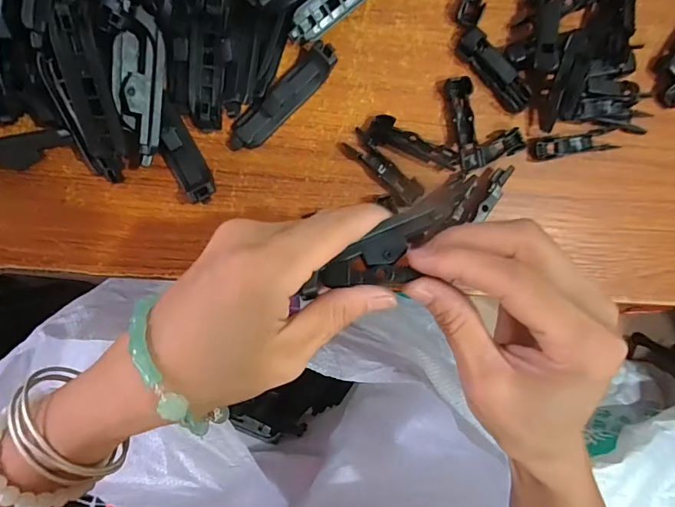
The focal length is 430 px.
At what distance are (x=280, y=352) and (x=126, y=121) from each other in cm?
15.2

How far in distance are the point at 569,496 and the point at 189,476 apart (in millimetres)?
282

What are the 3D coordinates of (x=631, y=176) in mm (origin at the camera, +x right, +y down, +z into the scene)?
(192, -50, 279)

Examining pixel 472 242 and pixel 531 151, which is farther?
pixel 531 151

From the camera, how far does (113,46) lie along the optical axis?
215 millimetres

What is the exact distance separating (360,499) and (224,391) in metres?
0.283

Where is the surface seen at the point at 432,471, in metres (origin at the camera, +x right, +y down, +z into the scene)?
(0.088, 0.203, 0.399)

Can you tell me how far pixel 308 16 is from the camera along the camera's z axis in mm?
237

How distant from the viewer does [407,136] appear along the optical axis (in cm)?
25.6

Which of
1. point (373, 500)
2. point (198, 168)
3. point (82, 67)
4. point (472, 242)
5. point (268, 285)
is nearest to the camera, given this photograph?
point (268, 285)

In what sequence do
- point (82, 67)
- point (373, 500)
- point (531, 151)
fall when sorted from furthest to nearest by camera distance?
point (373, 500) > point (531, 151) > point (82, 67)

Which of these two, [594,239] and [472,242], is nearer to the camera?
[472,242]

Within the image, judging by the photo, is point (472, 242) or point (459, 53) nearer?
point (472, 242)

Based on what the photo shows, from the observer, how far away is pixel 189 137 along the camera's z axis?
0.244 m

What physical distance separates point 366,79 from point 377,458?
1.142 ft

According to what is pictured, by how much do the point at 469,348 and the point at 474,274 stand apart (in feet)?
0.112

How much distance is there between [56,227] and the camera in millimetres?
240

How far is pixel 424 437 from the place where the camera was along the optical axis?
1.443 ft

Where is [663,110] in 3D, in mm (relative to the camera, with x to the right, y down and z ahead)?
(211, -92, 276)

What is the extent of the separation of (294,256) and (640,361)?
1.058 meters

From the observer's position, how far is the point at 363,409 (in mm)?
480

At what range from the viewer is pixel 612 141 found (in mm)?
273

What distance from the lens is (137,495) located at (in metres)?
0.326
